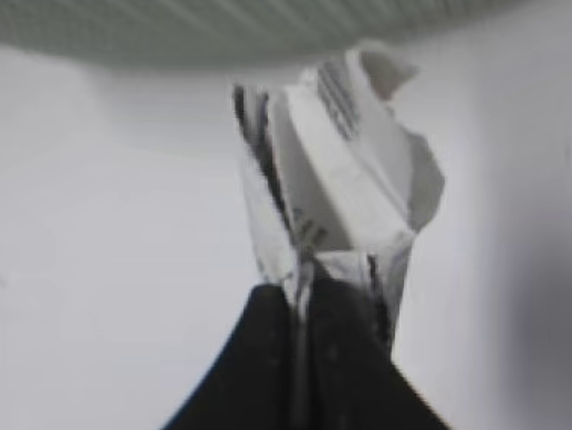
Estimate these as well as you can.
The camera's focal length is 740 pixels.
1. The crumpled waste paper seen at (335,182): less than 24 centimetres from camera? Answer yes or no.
yes
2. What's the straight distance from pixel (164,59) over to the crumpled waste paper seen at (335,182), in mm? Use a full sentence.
The 3D distance between pixel (164,59) and the crumpled waste paper seen at (335,182) comes to 113 millimetres.
